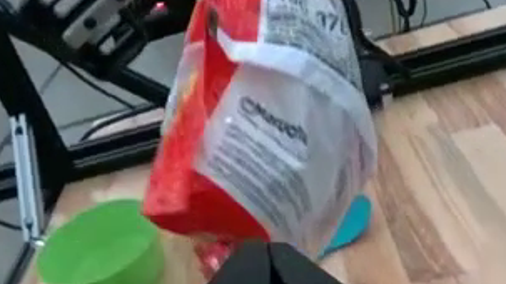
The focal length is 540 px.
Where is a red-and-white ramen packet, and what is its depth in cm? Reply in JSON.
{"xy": [268, 152], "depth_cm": 13.9}
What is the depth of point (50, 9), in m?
0.256
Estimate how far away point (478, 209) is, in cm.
44.2
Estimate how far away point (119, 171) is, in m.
0.698
